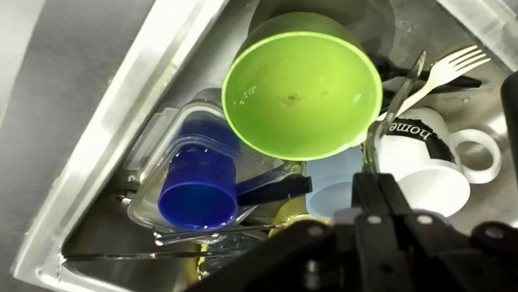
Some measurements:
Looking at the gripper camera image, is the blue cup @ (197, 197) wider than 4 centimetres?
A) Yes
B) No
A

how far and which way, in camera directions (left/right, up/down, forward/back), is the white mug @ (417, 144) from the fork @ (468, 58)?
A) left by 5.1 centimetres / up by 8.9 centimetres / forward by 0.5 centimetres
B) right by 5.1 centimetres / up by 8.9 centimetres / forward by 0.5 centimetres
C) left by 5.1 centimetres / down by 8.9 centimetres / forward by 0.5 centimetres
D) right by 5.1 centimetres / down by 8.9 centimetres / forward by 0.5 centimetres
C

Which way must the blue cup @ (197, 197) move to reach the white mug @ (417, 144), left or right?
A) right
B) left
A

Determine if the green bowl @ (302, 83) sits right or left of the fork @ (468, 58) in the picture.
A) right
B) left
B

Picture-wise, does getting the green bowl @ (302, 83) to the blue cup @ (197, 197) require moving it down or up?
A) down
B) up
A

